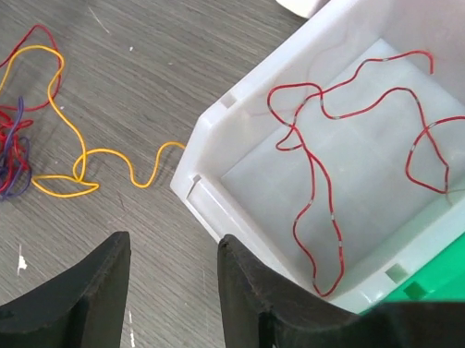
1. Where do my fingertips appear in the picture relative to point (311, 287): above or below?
Above
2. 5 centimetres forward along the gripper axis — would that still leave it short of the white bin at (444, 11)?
Yes
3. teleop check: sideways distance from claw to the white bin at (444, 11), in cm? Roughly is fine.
right by 14
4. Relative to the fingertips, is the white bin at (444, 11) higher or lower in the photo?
Higher
